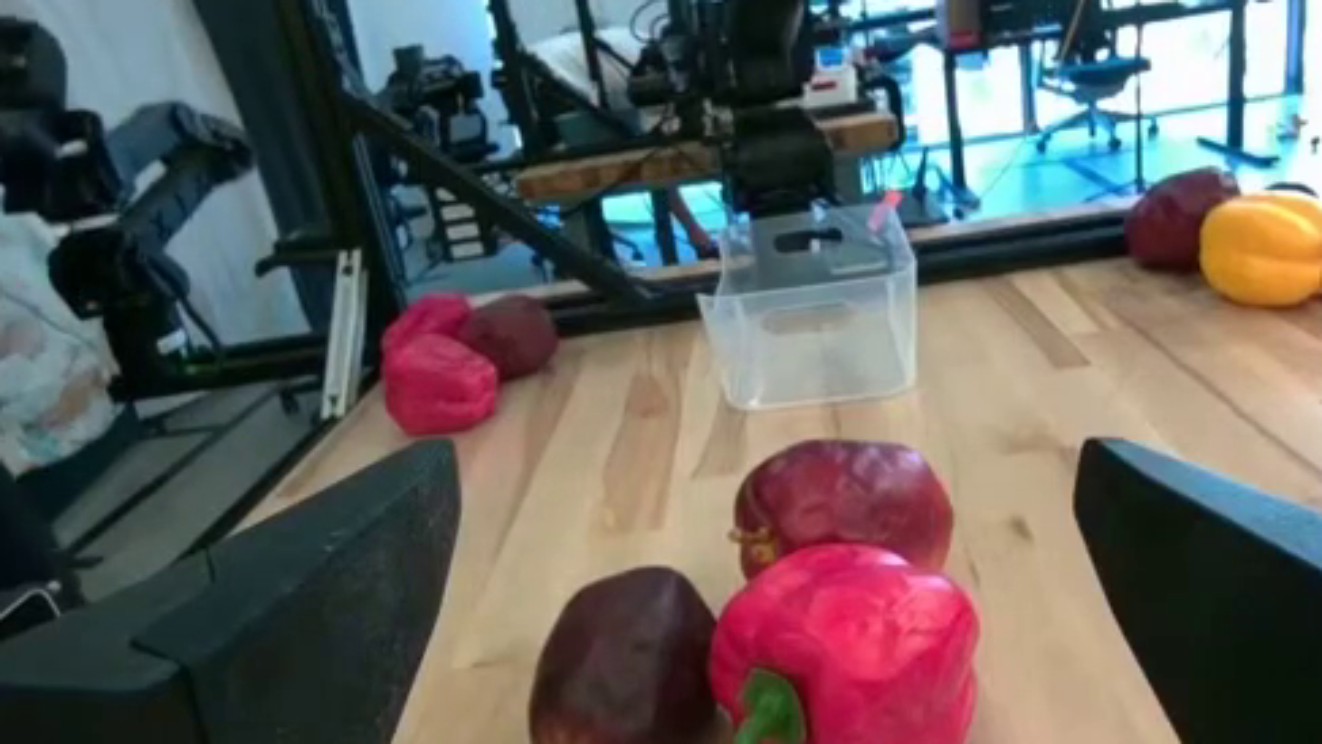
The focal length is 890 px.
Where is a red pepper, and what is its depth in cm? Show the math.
Position in the image: (848, 628)
Edge pixels: (709, 673), (971, 690)
Size in pixels = √((971 - 709)² + (690 - 673)²) = 263 px
Real size ≈ 8.0 cm
Distance = focal length · real size / size in pixels = 890 · 8.0 / 263 = 27.1 cm
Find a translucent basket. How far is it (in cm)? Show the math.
Position in the image: (810, 310)
Edge pixels: (703, 320), (914, 296)
Size in pixels = √((914 - 703)² + (320 - 296)²) = 212 px
Real size ≈ 12.5 cm
Distance = focal length · real size / size in pixels = 890 · 12.5 / 212 = 52.5 cm
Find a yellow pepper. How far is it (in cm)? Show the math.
Position in the image: (1274, 234)
Edge pixels: (1274, 194), (1274, 305)
Size in pixels = 305 - 194 = 111 px
Real size ≈ 7.4 cm
Distance = focal length · real size / size in pixels = 890 · 7.4 / 111 = 59.3 cm
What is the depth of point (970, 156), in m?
3.966
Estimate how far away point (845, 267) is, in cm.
59.2
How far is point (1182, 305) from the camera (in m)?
0.621
